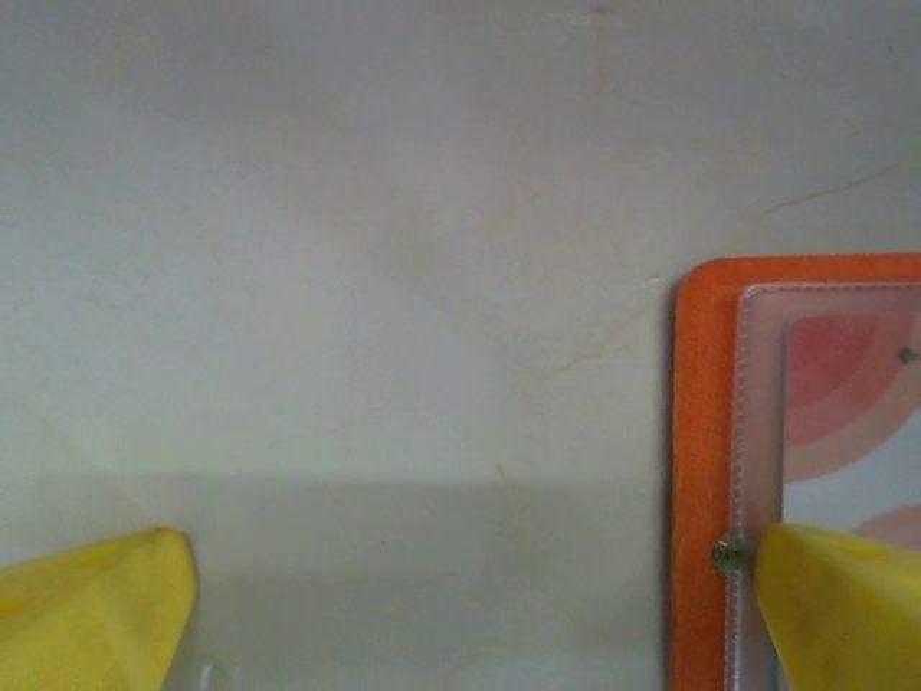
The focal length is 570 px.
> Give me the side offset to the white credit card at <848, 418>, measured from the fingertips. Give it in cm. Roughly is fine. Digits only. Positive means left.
-7
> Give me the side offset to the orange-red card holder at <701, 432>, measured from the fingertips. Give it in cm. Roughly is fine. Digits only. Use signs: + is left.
-4
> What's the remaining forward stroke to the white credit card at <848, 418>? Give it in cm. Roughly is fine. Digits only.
2
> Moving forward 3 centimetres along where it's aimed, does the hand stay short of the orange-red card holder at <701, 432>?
no
